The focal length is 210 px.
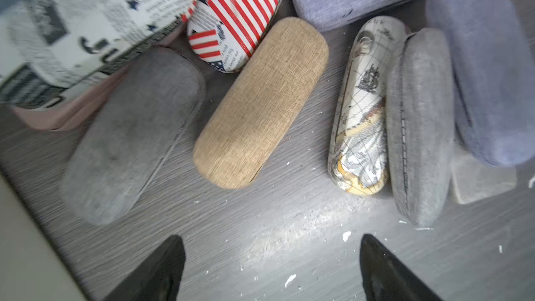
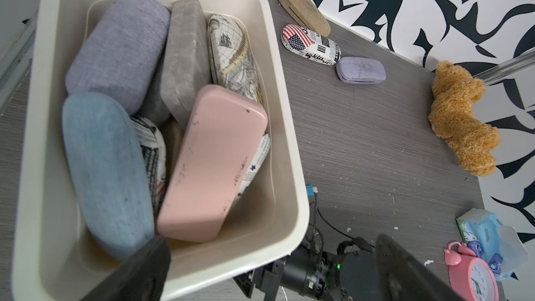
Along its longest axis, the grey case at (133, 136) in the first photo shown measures 14.8 centimetres.
